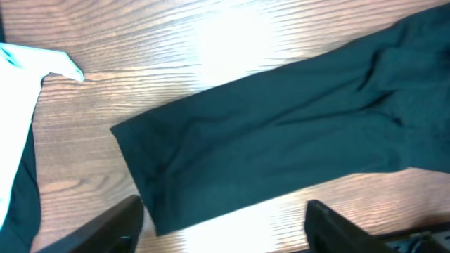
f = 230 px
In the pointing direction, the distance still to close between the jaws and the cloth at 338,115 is 29.6 centimetres.
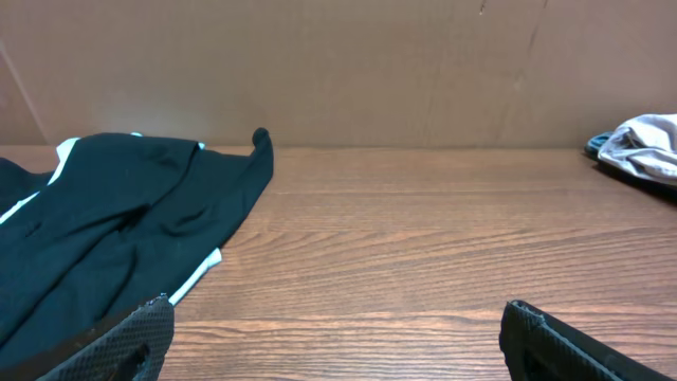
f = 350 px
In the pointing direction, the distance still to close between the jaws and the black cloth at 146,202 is 27.9 centimetres.
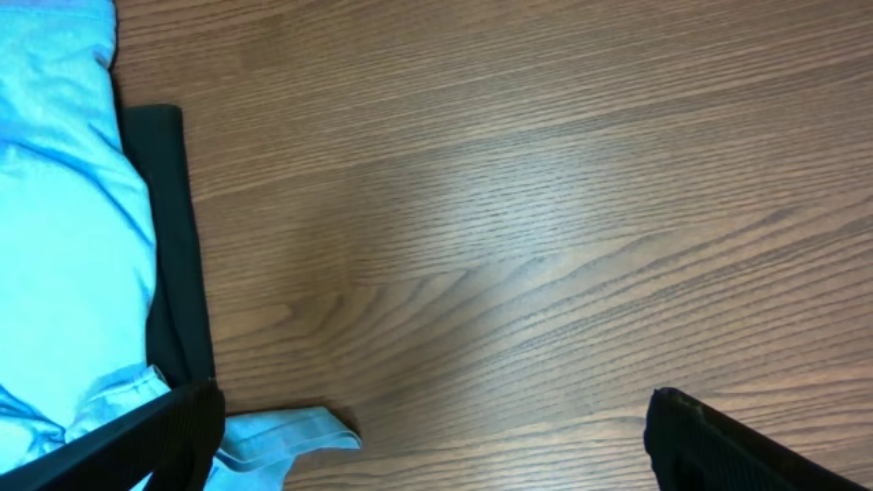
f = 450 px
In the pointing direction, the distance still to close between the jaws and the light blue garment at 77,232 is 20.4 centimetres.
